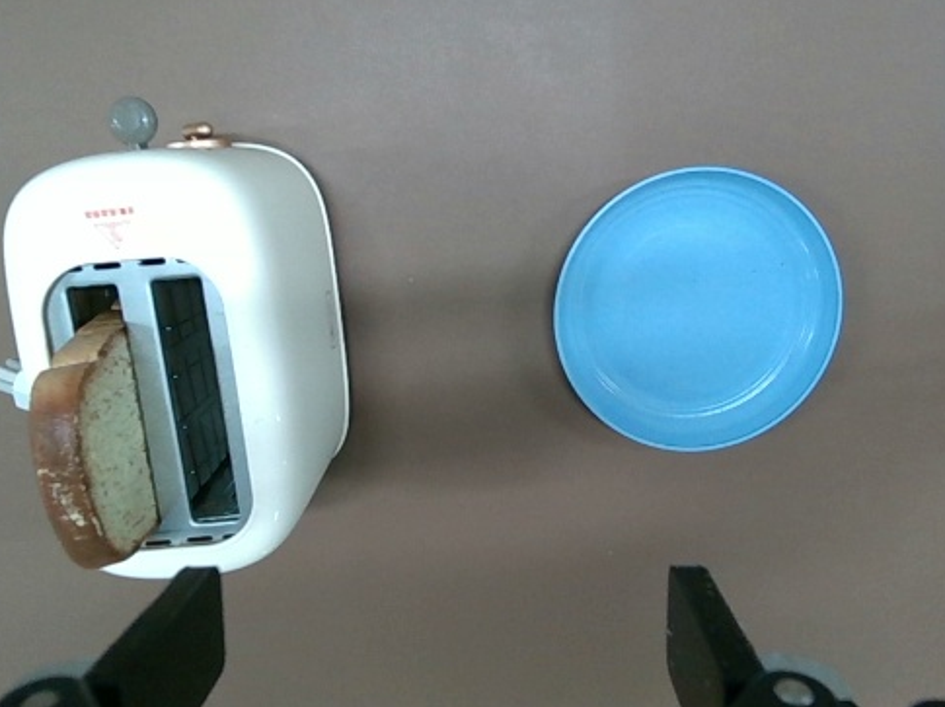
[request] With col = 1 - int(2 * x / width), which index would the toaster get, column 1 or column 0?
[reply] Column 1.
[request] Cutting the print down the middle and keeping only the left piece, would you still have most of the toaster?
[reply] Yes.
